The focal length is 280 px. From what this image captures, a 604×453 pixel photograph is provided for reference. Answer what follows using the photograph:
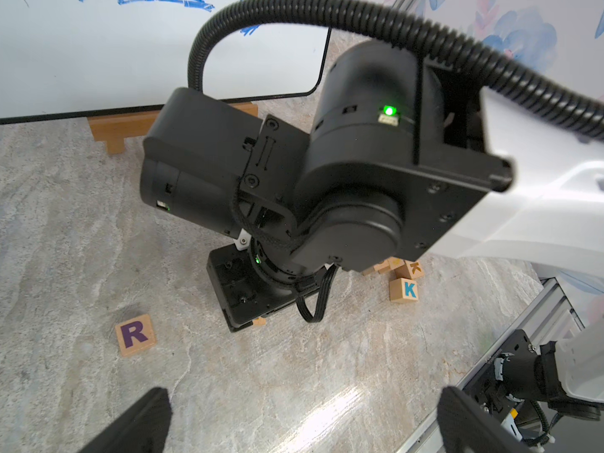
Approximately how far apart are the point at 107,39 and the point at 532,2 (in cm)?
73.2

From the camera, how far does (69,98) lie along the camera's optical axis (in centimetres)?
28.5

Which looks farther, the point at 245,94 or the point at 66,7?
the point at 245,94

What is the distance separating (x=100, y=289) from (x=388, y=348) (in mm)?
368

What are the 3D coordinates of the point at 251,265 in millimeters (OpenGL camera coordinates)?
(-43, -32, -238)

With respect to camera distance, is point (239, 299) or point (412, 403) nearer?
point (239, 299)

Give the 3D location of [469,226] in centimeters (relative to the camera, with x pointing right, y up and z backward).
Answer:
(6.6, 0.0, -10.9)

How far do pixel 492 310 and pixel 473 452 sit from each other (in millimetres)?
555

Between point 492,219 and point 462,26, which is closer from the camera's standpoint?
point 492,219

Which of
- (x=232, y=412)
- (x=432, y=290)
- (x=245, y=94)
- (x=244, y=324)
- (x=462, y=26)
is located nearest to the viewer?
(x=244, y=324)

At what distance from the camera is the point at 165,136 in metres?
0.133

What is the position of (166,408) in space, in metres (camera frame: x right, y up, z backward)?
(-0.044, -0.056, -0.090)

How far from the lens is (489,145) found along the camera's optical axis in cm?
9.6

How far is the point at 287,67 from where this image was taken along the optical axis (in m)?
0.395

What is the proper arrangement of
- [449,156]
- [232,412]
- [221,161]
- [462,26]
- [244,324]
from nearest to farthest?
1. [449,156]
2. [221,161]
3. [244,324]
4. [232,412]
5. [462,26]

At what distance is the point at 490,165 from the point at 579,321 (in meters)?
0.802

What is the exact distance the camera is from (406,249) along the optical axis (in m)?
0.127

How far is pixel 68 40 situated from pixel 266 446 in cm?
41.9

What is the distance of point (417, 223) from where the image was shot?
0.111 m

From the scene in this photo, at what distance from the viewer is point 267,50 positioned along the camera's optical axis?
1.199 feet

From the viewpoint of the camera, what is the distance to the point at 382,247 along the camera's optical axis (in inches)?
4.29

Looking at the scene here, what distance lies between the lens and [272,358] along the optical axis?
0.336 metres

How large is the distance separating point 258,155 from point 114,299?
0.253 m
